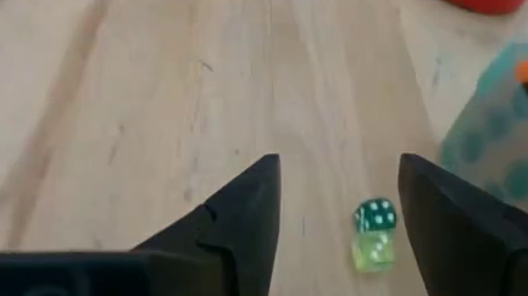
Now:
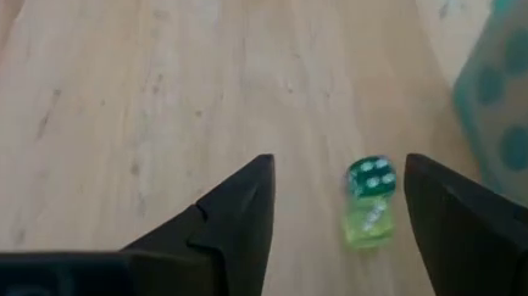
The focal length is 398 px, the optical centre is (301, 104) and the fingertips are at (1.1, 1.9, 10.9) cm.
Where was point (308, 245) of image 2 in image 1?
[324, 269]
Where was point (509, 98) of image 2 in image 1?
[487, 160]
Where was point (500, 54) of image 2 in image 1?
[481, 124]
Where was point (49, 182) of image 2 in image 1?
[120, 202]
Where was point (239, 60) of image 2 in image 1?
[269, 109]
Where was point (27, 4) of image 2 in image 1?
[97, 46]
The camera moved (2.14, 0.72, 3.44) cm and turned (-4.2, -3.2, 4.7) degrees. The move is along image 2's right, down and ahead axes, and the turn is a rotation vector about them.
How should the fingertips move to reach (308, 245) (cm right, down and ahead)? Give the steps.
Same point in image 1: (324, 269)
Lens distortion: small
Without the rotation = (324, 269) rotated by (4.2, 3.2, -4.7) degrees = (357, 233)
Parallax in x = 357 - 308 = 49 px
Pixels from centre = 357 - 301 = 56 px
Depth = (focal length * move right - pixels from centre * move ahead) / parallax = (398 * 2.14 - 56 * 3.44) / 49 = (851.72 - 192.64) / 49 = 659.08 / 49 = 13.5 cm
Right of the camera = (x - centre x) * depth / focal length = (308 - 301) * 13.5 / 398 = 0.2 cm
Down from the camera = (y - centre y) * depth / focal length = (245 - 104) * 13.5 / 398 = 4.8 cm
From the fingertips = (right, down, depth) - fingertips = (0.2, 4.8, 13.5) - (1.1, 1.9, 10.9) = (-0.9, 2.9, 2.6) cm
Would the fingertips close on that exact spot? no
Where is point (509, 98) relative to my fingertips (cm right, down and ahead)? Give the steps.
Same point in image 1: (487, 160)
Lens distortion: small
Without the rotation = (487, 160) rotated by (4.2, 3.2, -4.7) degrees = (516, 115)
Parallax in y = 115 - 98 = 17 px
Pixels from centre = 115 - 104 = 11 px
Depth = (focal length * move down - pixels from centre * move ahead) / parallax = (398 * 0.72 - 11 * 3.44) / 17 = (286.56 - 37.84) / 17 = 248.72 / 17 = 14.6 cm
Right of the camera = (x - centre x) * depth / focal length = (509 - 301) * 14.6 / 398 = 7.6 cm
Down from the camera = (y - centre y) * depth / focal length = (98 - 104) * 14.6 / 398 = -0.2 cm
From the fingertips = (right, down, depth) - fingertips = (7.6, -0.2, 14.6) - (1.1, 1.9, 10.9) = (6.5, -2.1, 3.7) cm
Would the fingertips close on that exact spot? no
